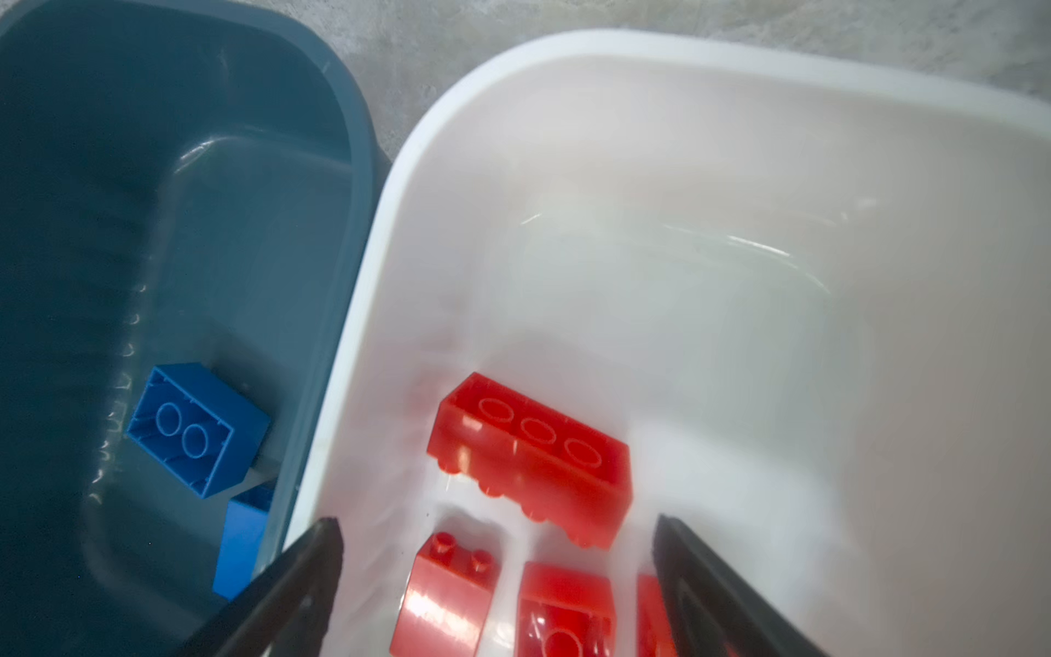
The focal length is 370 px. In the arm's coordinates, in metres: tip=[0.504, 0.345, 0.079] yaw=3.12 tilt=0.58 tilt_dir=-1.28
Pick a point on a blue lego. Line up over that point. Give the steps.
Blue lego: at (198, 427)
Going straight down, the gripper lands at: (508, 510)
Offset right in the picture ≈ -0.132 m
Offset up in the picture ≈ 0.018 m
Picture right, in the arm's axes = (cos(yaw), sin(yaw)) = (cos(3.12), sin(3.12)) = (-1.000, 0.022)
Picture up, in the arm's axes = (-sin(yaw), cos(yaw)) = (-0.022, -1.000)
Move = offset right × picture right + offset up × picture up = -0.132 × (-1.000, 0.022) + 0.018 × (-0.022, -1.000) = (0.132, -0.021) m
Target = tip + move = (0.504, 0.345) + (0.132, -0.021) = (0.636, 0.324) m
Distance to move = √(0.132² + (-0.021)²) = 0.134 m
Lined up to begin with (within 0.02 m)? 0.134 ≥ 0.02, so no
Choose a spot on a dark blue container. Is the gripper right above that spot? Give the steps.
Dark blue container: at (191, 160)
Going straight down, the gripper lands at: (508, 510)
Offset right in the picture ≈ -0.159 m
Offset up in the picture ≈ 0.135 m
Picture right, in the arm's axes = (cos(yaw), sin(yaw)) = (cos(3.12), sin(3.12)) = (-1.000, 0.022)
Picture up, in the arm's axes = (-sin(yaw), cos(yaw)) = (-0.022, -1.000)
Move = offset right × picture right + offset up × picture up = -0.159 × (-1.000, 0.022) + 0.135 × (-0.022, -1.000) = (0.156, -0.138) m
Target = tip + move = (0.504, 0.345) + (0.156, -0.138) = (0.660, 0.207) m
Distance to move = √(0.156² + (-0.138)²) = 0.208 m
Lined up (within 0.02 m)? 0.208 ≥ 0.02, so no
